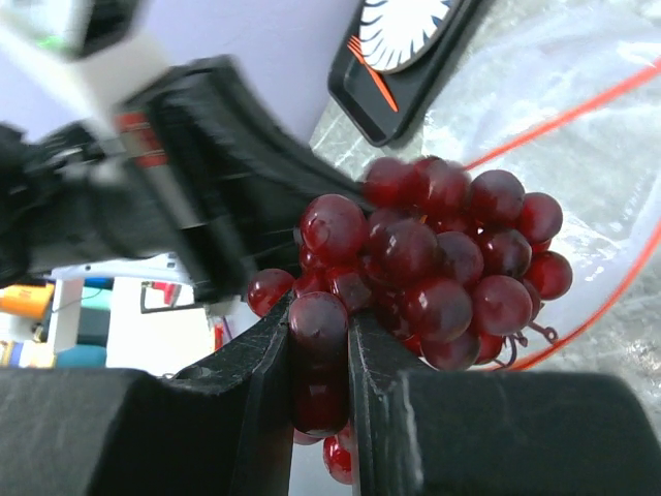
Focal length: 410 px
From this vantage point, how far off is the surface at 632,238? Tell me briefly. The camera depth at the surface at 632,238 is 264 mm.
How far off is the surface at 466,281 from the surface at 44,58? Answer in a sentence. As the crow flies, the surface at 44,58 to the surface at 466,281 is 150 mm.
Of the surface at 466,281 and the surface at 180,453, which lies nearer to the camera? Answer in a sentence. Between the surface at 180,453 and the surface at 466,281, the nearer to the camera turns out to be the surface at 180,453.
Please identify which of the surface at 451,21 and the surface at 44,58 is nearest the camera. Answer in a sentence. Of the surface at 451,21 and the surface at 44,58, the shallower in depth is the surface at 44,58.
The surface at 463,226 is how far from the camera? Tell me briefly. The camera depth at the surface at 463,226 is 150 mm.
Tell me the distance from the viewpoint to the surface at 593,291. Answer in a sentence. The camera's distance to the surface at 593,291 comes out to 280 mm.
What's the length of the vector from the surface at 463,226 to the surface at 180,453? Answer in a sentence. Taking depth into account, the surface at 463,226 and the surface at 180,453 are 129 mm apart.
